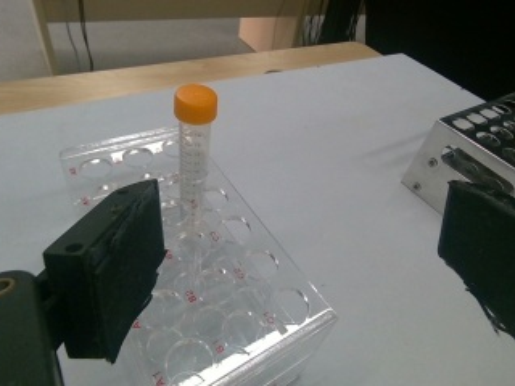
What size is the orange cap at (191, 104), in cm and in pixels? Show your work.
Physical size ≈ 2.0 cm
Edge pixels: (174, 104), (216, 104)
Size in pixels = 216 − 174 = 42 px
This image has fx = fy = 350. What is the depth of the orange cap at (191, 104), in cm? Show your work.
Distance from the camera = focal length × physical size / size in pixels = 350 × 2.0 / 42 = 16.7 cm
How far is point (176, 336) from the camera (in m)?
0.138
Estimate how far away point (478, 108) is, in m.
0.323
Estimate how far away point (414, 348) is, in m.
0.224
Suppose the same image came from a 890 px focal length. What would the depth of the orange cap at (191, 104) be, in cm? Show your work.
Distance from the camera = focal length × physical size / size in pixels = 890 × 2.0 / 42 = 42.4 cm
